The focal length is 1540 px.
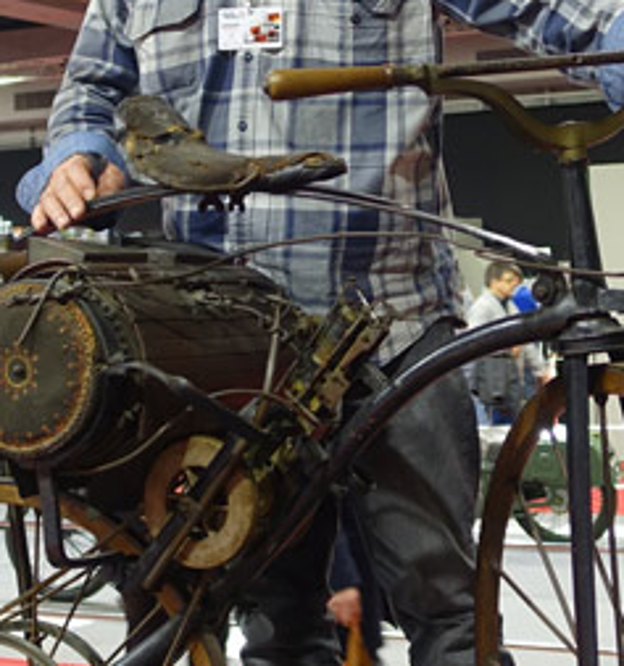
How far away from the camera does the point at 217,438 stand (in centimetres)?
179

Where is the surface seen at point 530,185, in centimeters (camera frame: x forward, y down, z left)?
(1532, -147, -218)

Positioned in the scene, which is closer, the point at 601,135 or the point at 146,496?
the point at 601,135

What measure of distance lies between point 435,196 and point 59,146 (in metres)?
0.51

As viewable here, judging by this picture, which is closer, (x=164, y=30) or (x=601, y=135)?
(x=601, y=135)

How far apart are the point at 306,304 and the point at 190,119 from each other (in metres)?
0.30

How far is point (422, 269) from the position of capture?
2044 millimetres

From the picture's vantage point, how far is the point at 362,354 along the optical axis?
1.80m

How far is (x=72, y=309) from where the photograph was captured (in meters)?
1.69

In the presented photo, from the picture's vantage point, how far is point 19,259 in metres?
1.88

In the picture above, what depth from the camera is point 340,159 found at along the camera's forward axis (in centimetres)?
193

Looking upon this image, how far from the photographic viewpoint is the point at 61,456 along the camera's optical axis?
1.70 metres

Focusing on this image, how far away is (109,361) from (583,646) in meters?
0.59

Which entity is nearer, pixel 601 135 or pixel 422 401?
pixel 601 135

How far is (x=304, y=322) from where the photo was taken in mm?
1860

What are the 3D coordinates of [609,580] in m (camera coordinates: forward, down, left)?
(1.60, 0.26, -0.31)

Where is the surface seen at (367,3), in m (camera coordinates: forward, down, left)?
(2.02, -0.43, -0.07)

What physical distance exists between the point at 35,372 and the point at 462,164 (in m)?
14.2

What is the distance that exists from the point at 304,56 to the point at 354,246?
0.84ft

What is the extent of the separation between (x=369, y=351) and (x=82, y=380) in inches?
13.8

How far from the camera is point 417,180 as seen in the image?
2052 mm
